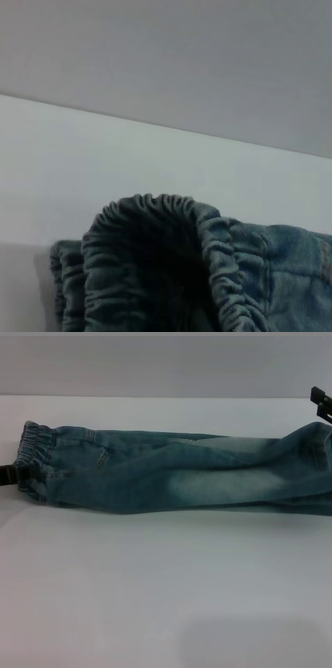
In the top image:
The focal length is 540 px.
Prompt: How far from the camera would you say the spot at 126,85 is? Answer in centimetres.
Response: 35.0

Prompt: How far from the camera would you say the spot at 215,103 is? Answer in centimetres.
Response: 38.8

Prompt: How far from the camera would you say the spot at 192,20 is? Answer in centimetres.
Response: 32.5

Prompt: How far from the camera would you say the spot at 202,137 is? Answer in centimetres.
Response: 41.2

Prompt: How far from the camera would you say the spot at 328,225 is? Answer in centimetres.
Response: 41.6

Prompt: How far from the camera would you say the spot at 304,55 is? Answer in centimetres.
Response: 37.8

